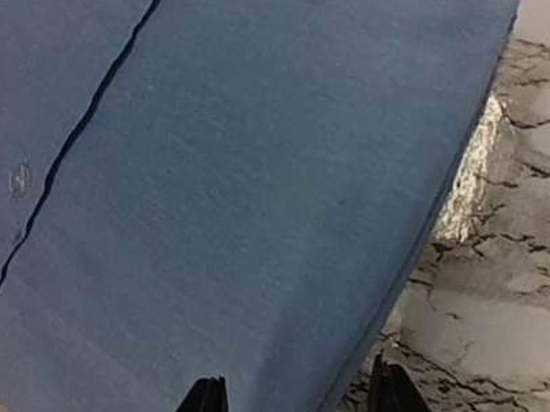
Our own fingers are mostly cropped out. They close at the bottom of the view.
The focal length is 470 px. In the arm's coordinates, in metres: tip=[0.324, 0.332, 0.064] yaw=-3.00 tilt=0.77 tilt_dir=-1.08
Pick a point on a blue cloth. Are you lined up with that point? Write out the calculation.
Blue cloth: pixel (169, 171)
Going straight down, the gripper lands at: (317, 375)
Gap right in the image ≈ -0.046 m
Gap up in the image ≈ 0.061 m
Image right, in the arm's axes = (cos(yaw), sin(yaw)) = (cos(-3.00), sin(-3.00)) = (-0.990, -0.141)
Image up, in the arm's axes = (-sin(yaw), cos(yaw)) = (0.141, -0.990)
Move = gap right × image right + gap up × image up = -0.046 × (-0.990, -0.141) + 0.061 × (0.141, -0.990) = (0.054, -0.054) m
Target = tip + move = (0.324, 0.332) + (0.054, -0.054) = (0.378, 0.278) m
Length of the move = √(0.054² + (-0.054)²) = 0.076 m
Lined up (within 0.02 m)? 0.076 ≥ 0.02, so no
